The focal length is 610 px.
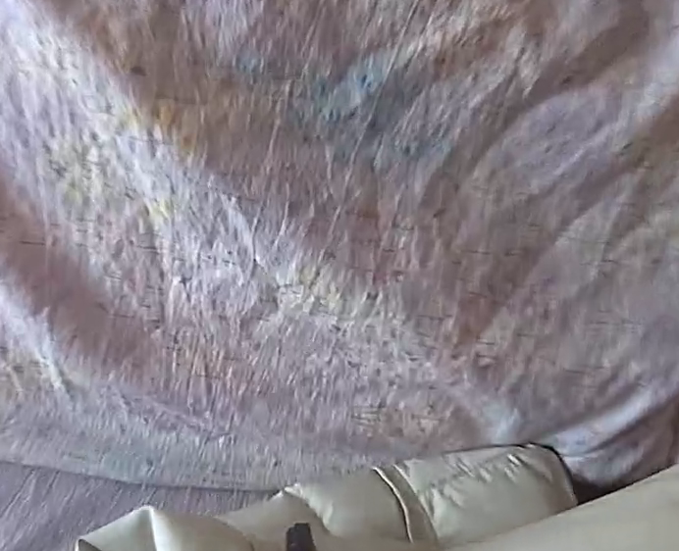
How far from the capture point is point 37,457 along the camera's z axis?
0.270 meters

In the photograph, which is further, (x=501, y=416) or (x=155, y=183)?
(x=501, y=416)

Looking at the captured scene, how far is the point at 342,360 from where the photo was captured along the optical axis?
0.863ft

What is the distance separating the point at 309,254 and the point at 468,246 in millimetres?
64

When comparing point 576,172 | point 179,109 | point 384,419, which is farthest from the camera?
point 384,419

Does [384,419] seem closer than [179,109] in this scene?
No

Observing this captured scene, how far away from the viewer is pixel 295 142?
8.74 inches

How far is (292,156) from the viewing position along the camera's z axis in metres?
0.222

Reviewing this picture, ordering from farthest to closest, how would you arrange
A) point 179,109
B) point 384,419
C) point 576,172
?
point 384,419, point 576,172, point 179,109

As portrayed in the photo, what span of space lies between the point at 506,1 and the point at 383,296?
129mm

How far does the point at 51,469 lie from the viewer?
0.272 meters

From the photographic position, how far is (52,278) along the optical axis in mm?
248

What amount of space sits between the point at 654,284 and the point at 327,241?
0.523ft

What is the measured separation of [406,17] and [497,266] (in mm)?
105

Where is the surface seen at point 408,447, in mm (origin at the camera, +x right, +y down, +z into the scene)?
(35, 83, 288)

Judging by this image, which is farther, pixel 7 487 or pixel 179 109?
pixel 7 487

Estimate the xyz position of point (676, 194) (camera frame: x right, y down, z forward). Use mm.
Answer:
(158, -45, 252)

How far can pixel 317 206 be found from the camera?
0.741ft

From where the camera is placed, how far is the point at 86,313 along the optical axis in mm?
256

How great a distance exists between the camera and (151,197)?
0.747ft

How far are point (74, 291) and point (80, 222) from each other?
34mm

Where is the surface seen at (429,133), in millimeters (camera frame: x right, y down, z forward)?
(35, -56, 230)

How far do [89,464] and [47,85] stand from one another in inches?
7.23
